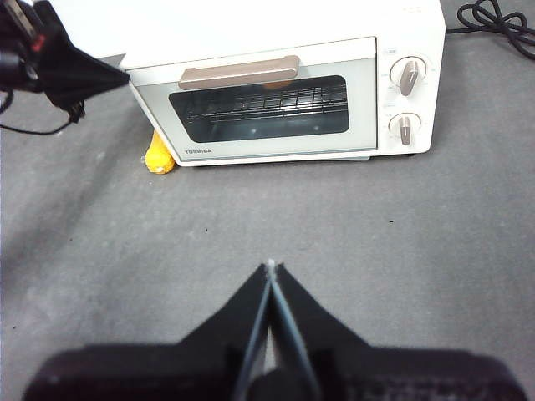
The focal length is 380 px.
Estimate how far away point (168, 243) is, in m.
0.518
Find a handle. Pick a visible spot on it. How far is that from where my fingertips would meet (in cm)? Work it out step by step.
Where the fingertips would meet: pixel (273, 271), depth ~ 13.4 cm
Handle: pixel (281, 68), depth ~ 39.1 cm
Ahead = object depth - fingertip depth = 39.1 - 13.4 = 25.7 cm
Right of the fingertips ~ 0.7 cm
Down from the fingertips ~ -16.1 cm
Total distance = sqrt(ahead**2 + right**2 + down**2) = sqrt(25.7**2 + 0.7**2 + (-16.1)**2) = 30.3 cm
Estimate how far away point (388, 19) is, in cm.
37.6
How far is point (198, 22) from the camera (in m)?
0.457
